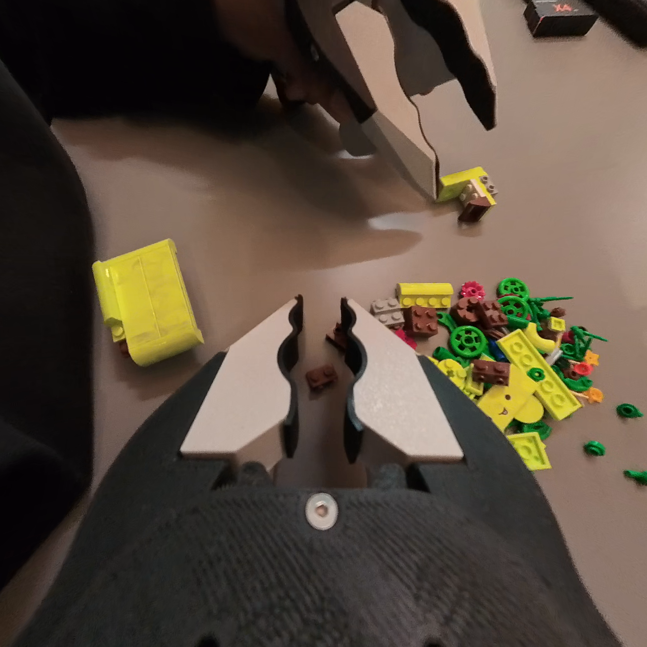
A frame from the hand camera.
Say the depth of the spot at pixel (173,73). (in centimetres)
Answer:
19.5 centimetres
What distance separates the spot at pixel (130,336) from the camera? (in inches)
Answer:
5.3 inches
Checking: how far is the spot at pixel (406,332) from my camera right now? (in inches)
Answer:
6.3 inches
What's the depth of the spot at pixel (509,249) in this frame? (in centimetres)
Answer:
18.7 centimetres
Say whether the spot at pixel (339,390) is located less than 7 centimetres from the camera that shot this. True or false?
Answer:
false
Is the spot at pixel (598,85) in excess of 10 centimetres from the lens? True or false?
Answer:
true
